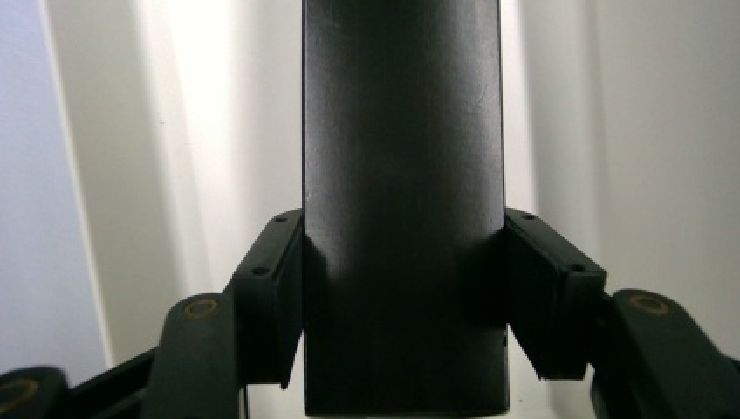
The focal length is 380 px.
Operator: How far is the spot at pixel <646, 320> from where the picture was taken, in cm?
Robot: roughly 6.1 cm
Operator: Is the spot at pixel <116, 336> more distant from the camera than 7 cm? Write 1 for yes and 0 for no.
Robot: 1
Operator: Could you tell me how far apart the spot at pixel <98, 351> and the spot at pixel <54, 103> really are, in cm?
Robot: roughly 10.1 cm
Operator: How much farther into the scene does the spot at pixel <262, 39> lie than the spot at pixel <388, 208>, in cm?
Robot: roughly 6.2 cm
Operator: What's the depth of the spot at pixel <98, 351> in this frame, in cm?
Robot: roughly 15.8 cm
Operator: Quick one: depth of the spot at pixel <54, 103>, in cm?
Robot: roughly 14.5 cm
Operator: How far is the spot at pixel <191, 121> from where the picture was taken, in cm?
Robot: roughly 15.1 cm
Operator: need distance the spot at pixel <646, 320> to the spot at pixel <388, 208>
In cm, please.
Robot: roughly 5.2 cm
